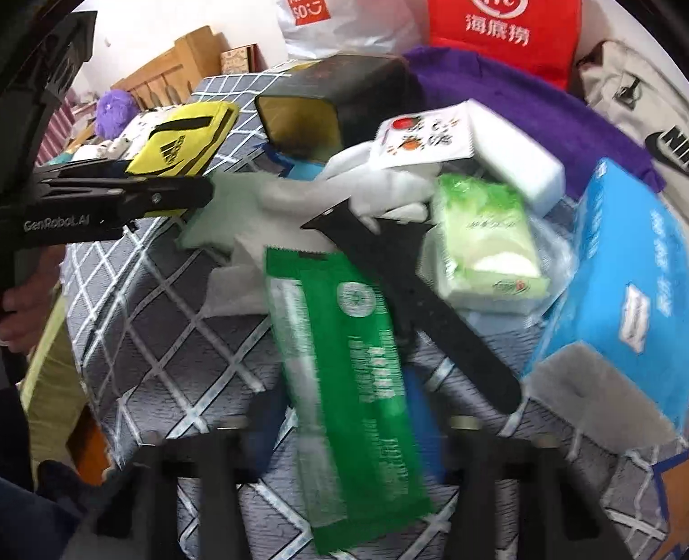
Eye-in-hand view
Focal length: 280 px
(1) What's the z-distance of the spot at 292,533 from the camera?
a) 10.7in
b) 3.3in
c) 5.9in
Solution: b)
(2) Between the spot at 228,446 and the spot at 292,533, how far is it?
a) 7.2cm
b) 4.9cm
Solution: a)
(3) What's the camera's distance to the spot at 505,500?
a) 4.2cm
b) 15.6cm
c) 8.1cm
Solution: c)
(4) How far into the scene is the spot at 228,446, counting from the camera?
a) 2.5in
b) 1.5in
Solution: a)
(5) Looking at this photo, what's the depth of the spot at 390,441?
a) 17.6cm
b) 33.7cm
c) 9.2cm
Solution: c)
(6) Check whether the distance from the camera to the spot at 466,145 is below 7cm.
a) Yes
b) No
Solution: b)
